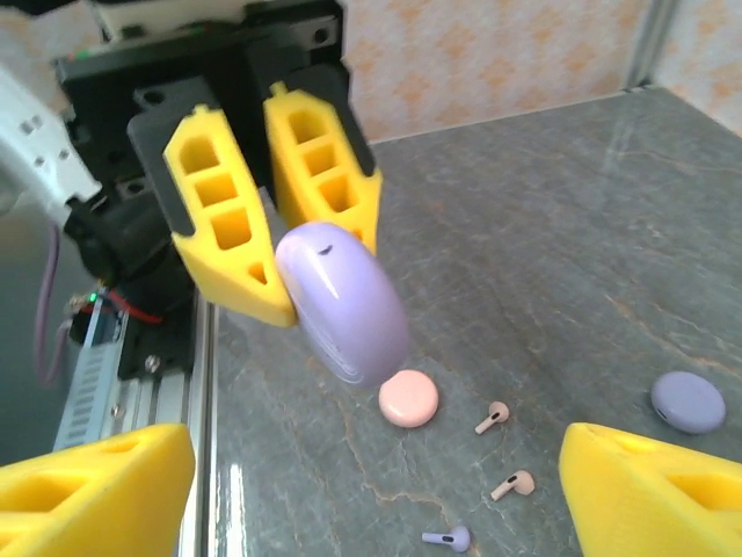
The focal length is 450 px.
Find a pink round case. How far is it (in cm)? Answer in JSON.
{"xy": [408, 398], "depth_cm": 37.2}
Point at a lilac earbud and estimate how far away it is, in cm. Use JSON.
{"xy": [449, 537], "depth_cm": 31.1}
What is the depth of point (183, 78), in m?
0.140
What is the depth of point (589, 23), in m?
0.707
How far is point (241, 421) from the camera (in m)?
0.391
